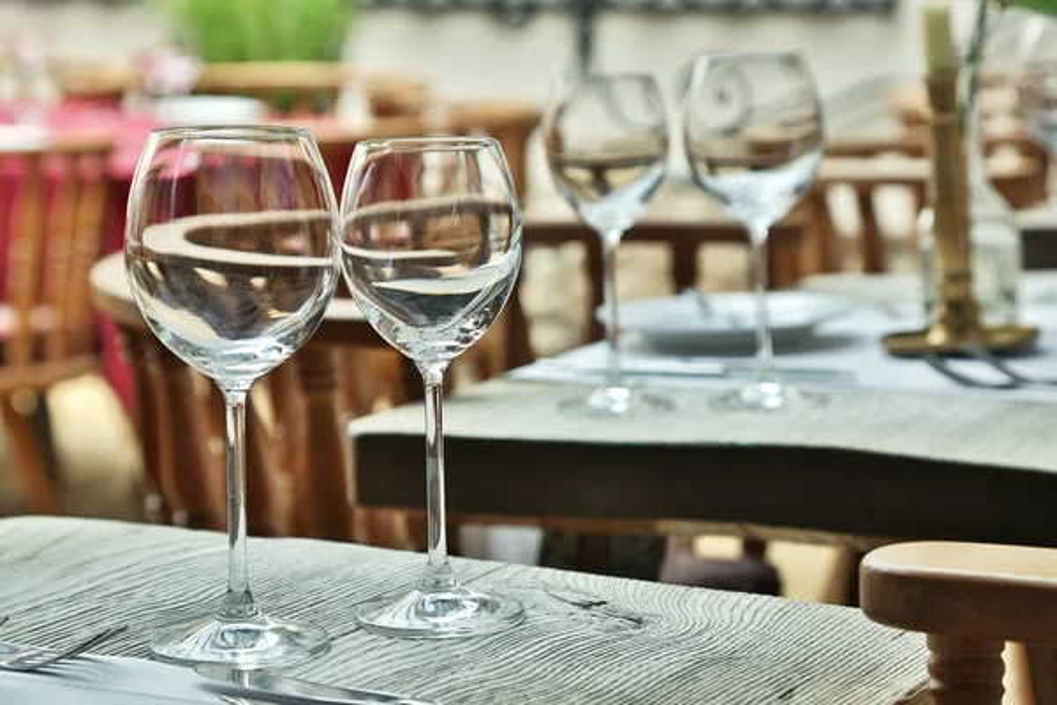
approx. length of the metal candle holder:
18 cm.
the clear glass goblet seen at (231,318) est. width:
7 cm.
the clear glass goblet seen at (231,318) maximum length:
22 cm.
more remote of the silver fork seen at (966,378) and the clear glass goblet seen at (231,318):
The silver fork.
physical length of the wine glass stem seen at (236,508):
10 cm.
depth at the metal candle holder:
179 cm.
